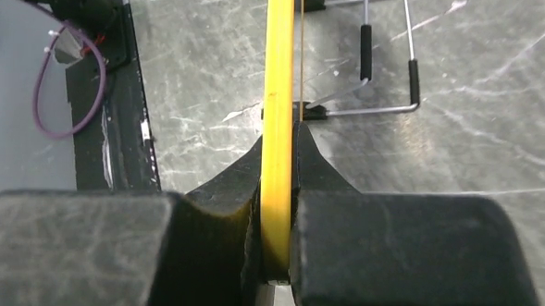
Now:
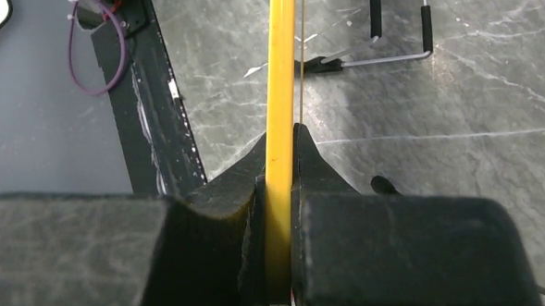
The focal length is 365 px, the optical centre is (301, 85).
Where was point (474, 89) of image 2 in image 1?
[462, 144]
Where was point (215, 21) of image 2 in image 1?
[198, 63]
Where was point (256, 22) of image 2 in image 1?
[242, 67]
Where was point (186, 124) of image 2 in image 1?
[154, 168]
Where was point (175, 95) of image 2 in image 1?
[146, 136]
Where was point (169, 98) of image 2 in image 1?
[139, 139]
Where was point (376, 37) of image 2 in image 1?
[365, 79]
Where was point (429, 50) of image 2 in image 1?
[416, 103]
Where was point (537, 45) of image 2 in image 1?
[523, 104]
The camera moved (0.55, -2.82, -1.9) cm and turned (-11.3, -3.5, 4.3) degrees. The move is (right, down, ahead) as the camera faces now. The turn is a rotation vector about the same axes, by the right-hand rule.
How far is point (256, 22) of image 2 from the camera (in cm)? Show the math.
Match in image 1: (242, 67)
Lens distortion: small
With the camera's turn undone = (242, 67) rotated by (11.3, 3.5, -4.3) degrees = (259, -3)
Disparity in y = -3 − 22 = -25 px
Pixels from centre = -3 − 85 = -88 px
Depth = (focal length × move down − pixels from centre × move ahead) / disparity = (365 × (-2.82) − (-88) × (-1.9)) / (-25) = (-1029.3 − 167.2) / (-25) = -1196.5 / (-25) = 47.9 cm
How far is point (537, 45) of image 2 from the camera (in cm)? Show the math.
Match in image 1: (523, 104)
Lens distortion: small
With the camera's turn undone = (523, 104) rotated by (11.3, 3.5, -4.3) degrees = (556, 12)
Disparity in y = 12 − 45 = -33 px
Pixels from centre = 12 − 85 = -73 px
Depth = (focal length × move down − pixels from centre × move ahead) / disparity = (365 × (-2.82) − (-73) × (-1.9)) / (-33) = (-1029.3 − 138.7) / (-33) = -1168 / (-33) = 35.4 cm
